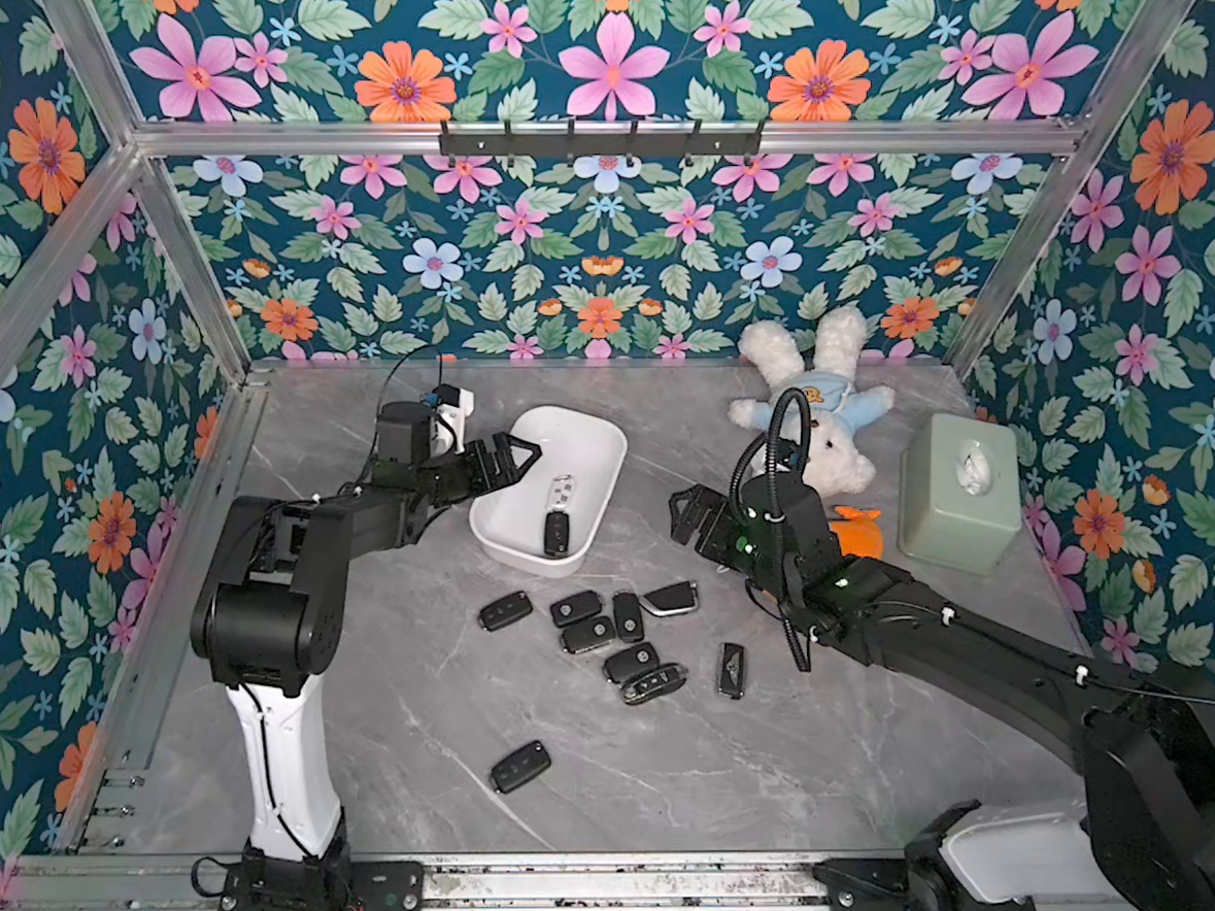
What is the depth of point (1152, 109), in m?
0.868
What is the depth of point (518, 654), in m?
0.918
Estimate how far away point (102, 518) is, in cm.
93.4
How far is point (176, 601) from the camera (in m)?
1.006
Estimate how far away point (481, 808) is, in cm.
81.5
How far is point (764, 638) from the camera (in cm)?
93.7
